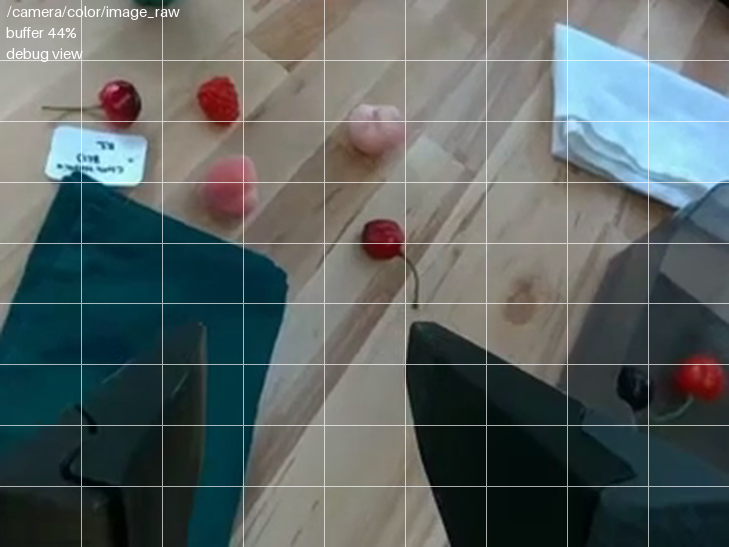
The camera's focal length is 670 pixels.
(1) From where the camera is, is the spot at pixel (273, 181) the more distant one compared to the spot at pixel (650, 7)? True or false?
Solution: False
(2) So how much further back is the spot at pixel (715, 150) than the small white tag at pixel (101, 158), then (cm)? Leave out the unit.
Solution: 20.3
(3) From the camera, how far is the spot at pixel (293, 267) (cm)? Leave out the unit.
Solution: 36.3
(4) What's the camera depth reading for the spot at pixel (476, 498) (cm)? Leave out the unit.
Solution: 8.5
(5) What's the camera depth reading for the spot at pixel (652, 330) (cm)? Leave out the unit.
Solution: 45.3
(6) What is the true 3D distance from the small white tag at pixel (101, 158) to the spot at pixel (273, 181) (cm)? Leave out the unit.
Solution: 9.7
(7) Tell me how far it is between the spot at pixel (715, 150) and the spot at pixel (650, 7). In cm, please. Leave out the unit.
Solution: 15.2
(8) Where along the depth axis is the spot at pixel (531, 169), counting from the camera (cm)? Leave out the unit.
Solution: 46.7
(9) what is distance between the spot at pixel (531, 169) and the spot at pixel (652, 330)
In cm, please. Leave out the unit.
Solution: 12.7
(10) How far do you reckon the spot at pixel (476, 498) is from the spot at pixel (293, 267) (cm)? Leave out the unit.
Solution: 28.5
